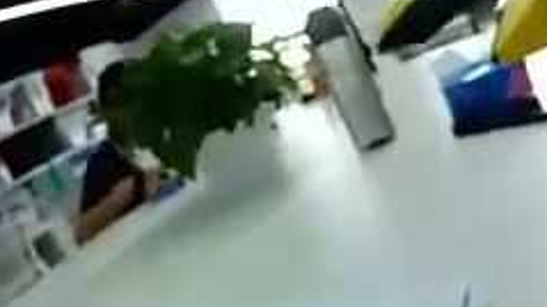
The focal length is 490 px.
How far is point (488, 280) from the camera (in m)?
0.296
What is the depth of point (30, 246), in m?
2.712
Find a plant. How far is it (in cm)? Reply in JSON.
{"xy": [207, 79], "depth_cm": 73.6}
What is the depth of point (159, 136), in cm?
76.9
